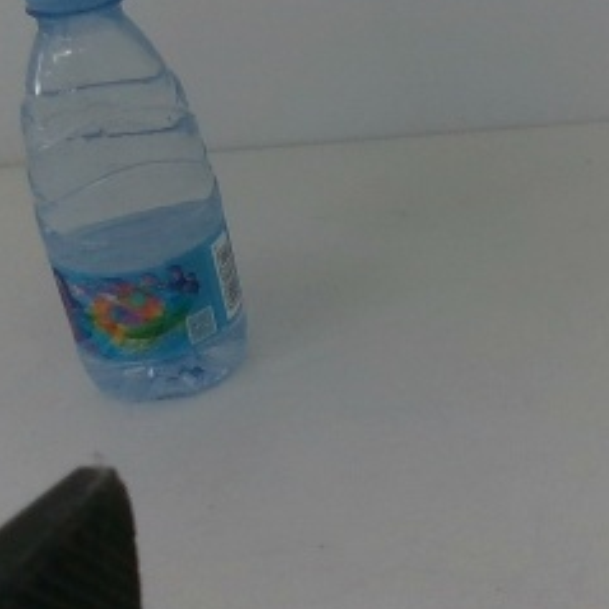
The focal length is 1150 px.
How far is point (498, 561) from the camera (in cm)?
35.8
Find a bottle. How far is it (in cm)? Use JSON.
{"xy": [123, 182], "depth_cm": 40.8}
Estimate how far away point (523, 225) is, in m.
0.548
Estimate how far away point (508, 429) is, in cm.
41.4
